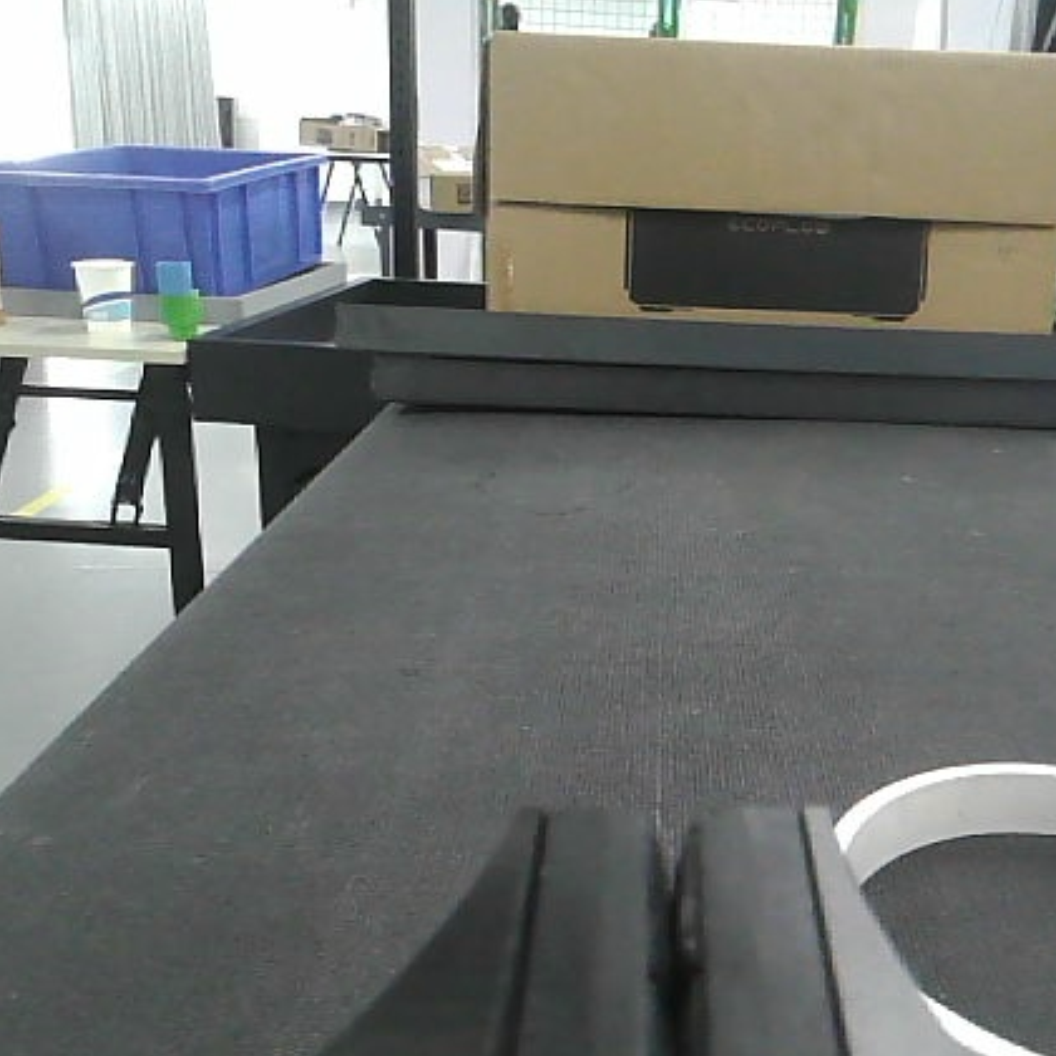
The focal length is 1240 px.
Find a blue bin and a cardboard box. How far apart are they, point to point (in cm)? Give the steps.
Blue bin: at (227, 209), depth ≈ 159.4 cm
Cardboard box: at (667, 177), depth ≈ 100.6 cm
Gap across the image ≈ 56.6 cm
Depth gap = 159.4 − 100.6 = 58.8 cm
Total distance = √(gap across the image² + depth gap²) = √(56.6² + 58.8²) = 81.6 cm
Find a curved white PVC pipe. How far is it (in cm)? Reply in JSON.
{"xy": [964, 800], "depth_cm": 42.5}
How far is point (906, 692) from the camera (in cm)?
54.2
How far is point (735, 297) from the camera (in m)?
1.031
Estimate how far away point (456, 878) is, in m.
0.397
